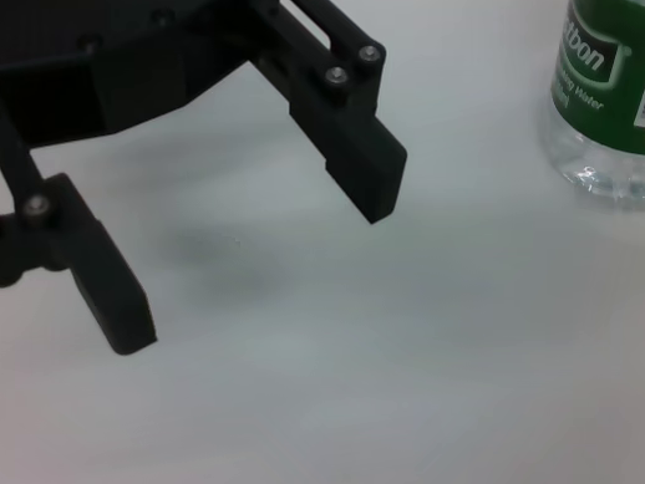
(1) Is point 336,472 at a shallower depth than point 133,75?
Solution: no
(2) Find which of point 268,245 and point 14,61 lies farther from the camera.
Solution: point 268,245
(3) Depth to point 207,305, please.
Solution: 25.6 centimeters
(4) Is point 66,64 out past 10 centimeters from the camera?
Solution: yes
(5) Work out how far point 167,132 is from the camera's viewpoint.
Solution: 31.4 centimeters
